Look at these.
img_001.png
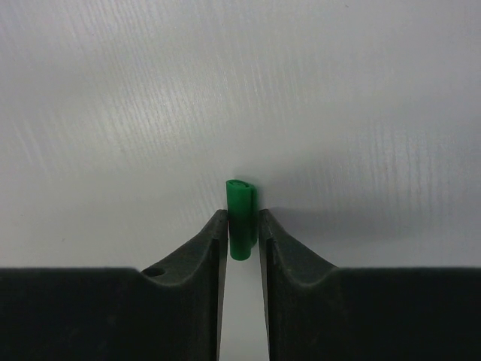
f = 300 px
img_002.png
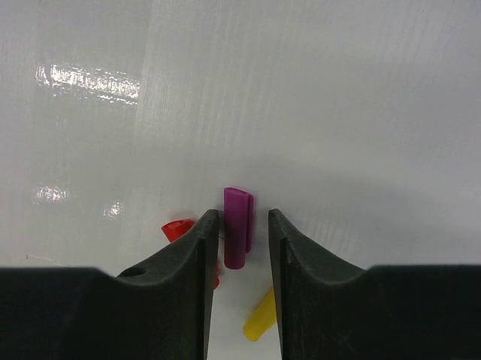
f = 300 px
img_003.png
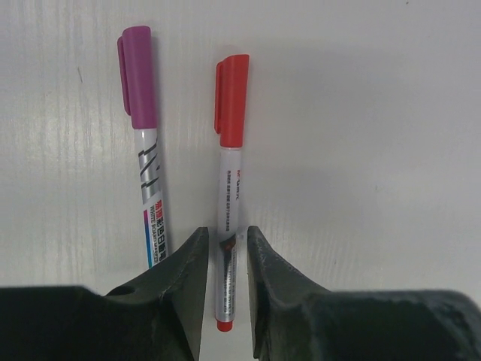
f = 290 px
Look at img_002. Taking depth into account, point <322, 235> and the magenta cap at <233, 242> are 4.6 centimeters apart.
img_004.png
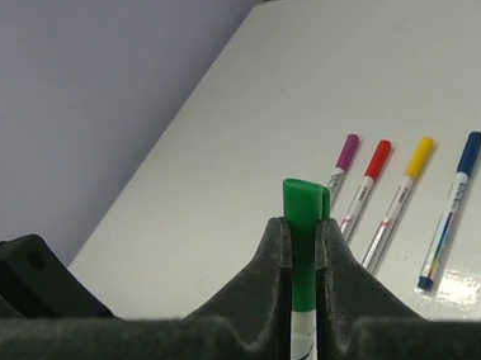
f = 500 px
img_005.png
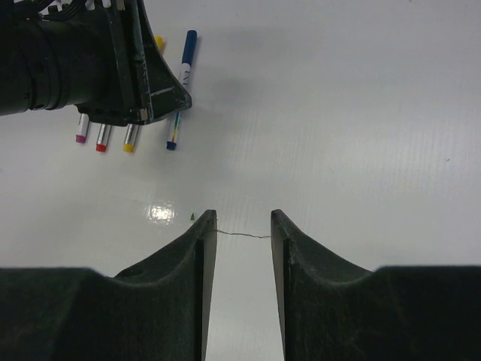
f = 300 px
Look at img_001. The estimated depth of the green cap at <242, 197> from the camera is 13.9 centimeters.
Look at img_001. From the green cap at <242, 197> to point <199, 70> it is 6.0 centimeters.
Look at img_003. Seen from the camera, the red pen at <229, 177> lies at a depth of 14.1 centimeters.
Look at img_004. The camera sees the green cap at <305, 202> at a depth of 14.0 centimeters.
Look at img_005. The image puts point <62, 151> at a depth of 36.6 centimeters.
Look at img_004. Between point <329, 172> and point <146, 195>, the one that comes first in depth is point <329, 172>.
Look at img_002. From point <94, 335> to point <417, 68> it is 15.4 centimeters.
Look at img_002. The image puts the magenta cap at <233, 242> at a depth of 15.0 centimeters.
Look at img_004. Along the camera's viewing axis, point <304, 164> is 53.7 centimeters out.
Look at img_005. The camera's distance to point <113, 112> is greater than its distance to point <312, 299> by 19.1 centimeters.
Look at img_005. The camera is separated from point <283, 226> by 11.6 centimeters.
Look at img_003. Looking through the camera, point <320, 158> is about 15.6 centimeters away.
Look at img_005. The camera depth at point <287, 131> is 29.3 centimeters.
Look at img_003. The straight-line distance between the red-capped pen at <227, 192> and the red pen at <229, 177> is 0.8 centimeters.
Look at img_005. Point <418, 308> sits 3.2 centimeters from the camera.
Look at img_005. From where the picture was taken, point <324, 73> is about 29.5 centimeters away.
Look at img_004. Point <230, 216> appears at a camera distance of 56.9 centimeters.
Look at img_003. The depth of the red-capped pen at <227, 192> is 14.3 centimeters.
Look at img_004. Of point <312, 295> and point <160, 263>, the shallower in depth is point <312, 295>.
